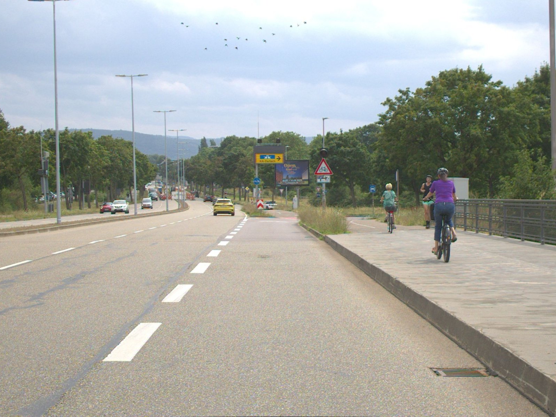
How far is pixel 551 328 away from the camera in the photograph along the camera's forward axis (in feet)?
37.8

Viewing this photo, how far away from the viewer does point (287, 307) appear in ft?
52.3

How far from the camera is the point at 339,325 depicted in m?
13.9

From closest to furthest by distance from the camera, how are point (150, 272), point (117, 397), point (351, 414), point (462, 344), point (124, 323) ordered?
1. point (351, 414)
2. point (117, 397)
3. point (462, 344)
4. point (124, 323)
5. point (150, 272)

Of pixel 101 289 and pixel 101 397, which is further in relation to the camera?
pixel 101 289

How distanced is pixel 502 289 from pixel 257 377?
21.7 ft

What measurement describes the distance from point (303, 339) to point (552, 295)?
4.02 meters

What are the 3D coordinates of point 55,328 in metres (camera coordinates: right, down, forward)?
(-2.50, 1.34, 13.37)

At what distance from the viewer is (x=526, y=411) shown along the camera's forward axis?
856cm

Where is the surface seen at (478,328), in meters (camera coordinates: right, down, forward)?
(1.96, 1.17, 11.64)

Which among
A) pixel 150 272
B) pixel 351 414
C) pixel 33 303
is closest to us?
pixel 351 414

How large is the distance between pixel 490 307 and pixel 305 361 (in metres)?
3.64

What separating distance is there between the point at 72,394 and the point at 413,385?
275cm

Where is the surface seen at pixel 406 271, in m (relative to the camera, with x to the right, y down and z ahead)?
(2.11, 1.04, 19.61)

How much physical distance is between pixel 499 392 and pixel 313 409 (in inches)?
66.1

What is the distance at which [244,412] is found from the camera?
8.34m

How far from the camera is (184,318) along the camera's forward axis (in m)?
14.5

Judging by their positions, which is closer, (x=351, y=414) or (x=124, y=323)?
(x=351, y=414)

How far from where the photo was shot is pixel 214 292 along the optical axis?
18.0 metres

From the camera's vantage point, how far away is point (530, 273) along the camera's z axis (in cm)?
1861

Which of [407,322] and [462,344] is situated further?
[407,322]

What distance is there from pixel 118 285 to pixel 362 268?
638 centimetres

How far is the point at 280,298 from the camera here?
56.4 feet
